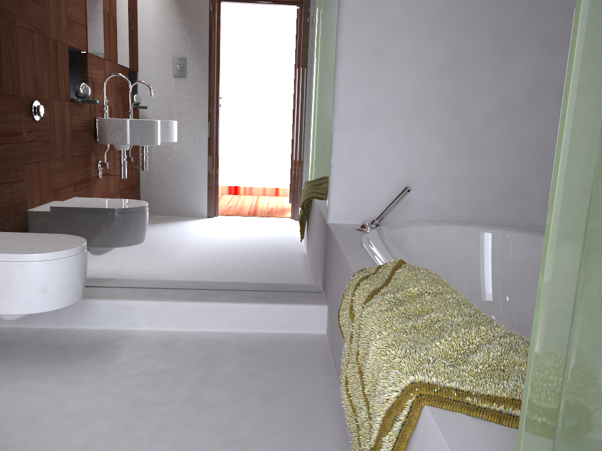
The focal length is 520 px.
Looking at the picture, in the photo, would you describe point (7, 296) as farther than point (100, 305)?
No

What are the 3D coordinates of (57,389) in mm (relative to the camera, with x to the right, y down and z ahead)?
(-792, 534, 1695)

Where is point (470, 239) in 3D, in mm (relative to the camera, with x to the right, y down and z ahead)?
(720, 59, 2220)

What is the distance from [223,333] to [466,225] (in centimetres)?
114

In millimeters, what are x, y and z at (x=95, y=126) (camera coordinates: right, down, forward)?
(-864, -417, 2192)

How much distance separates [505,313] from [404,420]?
141 cm

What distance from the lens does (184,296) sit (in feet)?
7.43

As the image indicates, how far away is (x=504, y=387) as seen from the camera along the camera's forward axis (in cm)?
83

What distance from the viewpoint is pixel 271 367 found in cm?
192

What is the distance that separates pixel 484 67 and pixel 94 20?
64.7 inches

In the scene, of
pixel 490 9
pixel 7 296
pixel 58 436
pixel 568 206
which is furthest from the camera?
pixel 490 9

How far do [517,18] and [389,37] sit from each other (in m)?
0.55

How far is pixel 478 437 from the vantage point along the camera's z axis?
2.45ft

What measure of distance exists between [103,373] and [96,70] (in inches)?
47.8

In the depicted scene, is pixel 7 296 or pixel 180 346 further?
pixel 180 346

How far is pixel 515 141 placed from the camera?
2.32 metres

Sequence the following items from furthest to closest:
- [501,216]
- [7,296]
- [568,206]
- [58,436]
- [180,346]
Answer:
[501,216] → [180,346] → [7,296] → [58,436] → [568,206]

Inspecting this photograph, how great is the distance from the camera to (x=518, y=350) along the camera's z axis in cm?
89

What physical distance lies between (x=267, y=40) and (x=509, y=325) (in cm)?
153

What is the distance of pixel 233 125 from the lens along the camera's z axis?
2.22 m

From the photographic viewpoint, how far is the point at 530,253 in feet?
6.89

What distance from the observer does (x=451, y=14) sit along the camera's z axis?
220 cm

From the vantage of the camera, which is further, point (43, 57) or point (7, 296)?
point (43, 57)
